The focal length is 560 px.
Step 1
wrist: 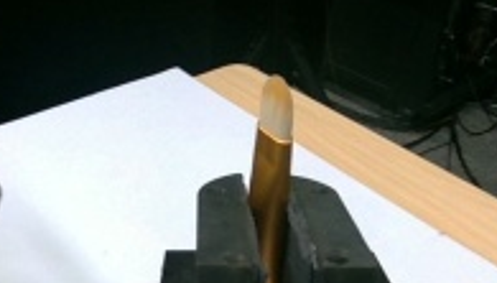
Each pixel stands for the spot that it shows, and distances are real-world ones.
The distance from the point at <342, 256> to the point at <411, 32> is five feet.
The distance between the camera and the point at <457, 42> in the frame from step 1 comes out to six feet.
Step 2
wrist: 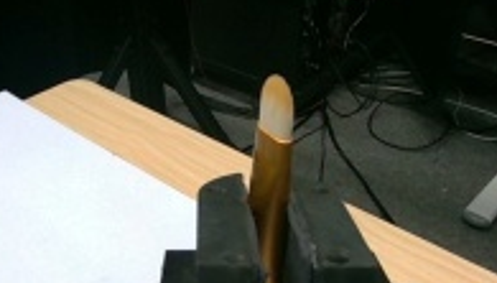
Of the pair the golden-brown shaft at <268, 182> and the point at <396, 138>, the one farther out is the point at <396, 138>.
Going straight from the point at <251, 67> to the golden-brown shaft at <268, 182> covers five feet.
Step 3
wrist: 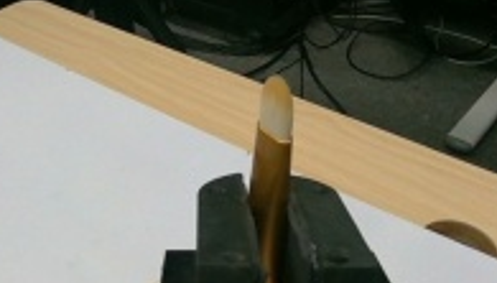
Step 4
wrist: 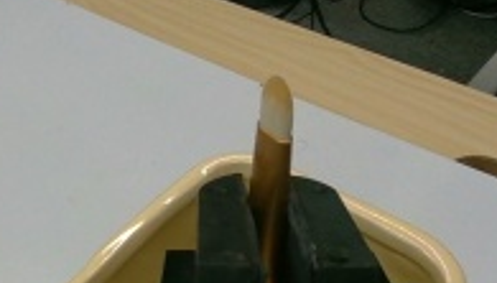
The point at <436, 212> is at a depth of one foot.
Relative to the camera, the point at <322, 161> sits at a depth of one foot.
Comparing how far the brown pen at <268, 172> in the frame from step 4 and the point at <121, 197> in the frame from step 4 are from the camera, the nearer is the brown pen at <268, 172> in the frame from step 4.
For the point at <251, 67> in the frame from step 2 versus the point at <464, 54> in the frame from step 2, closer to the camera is the point at <251, 67> in the frame from step 2.
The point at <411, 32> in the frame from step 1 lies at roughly five feet from the camera.
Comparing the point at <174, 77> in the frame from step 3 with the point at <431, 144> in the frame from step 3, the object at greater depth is the point at <431, 144> in the frame from step 3.
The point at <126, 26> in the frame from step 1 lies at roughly five feet from the camera.
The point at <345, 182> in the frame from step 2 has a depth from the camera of five feet.
